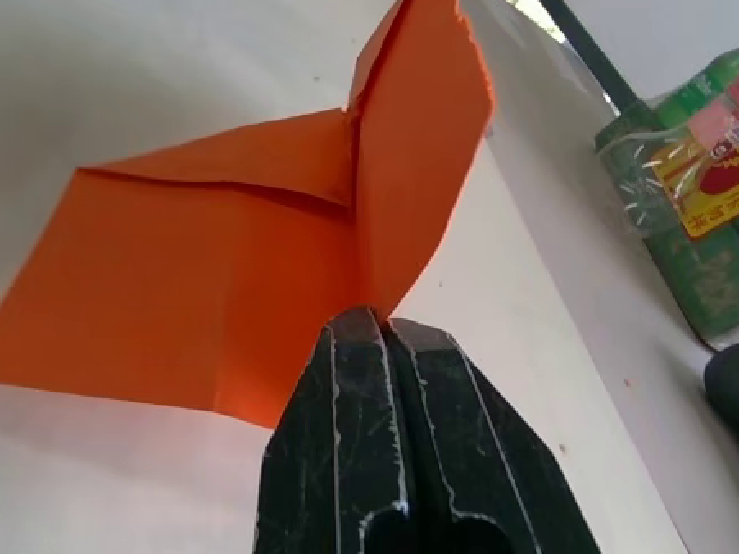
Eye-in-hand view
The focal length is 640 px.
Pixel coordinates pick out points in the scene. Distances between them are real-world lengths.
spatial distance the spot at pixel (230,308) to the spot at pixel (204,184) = 1.4 in
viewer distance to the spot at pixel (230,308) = 5.3 in
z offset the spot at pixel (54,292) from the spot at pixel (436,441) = 2.4 in
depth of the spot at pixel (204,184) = 5.9 in
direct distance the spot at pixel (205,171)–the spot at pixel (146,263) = 1.3 in
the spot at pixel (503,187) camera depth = 14.0 in
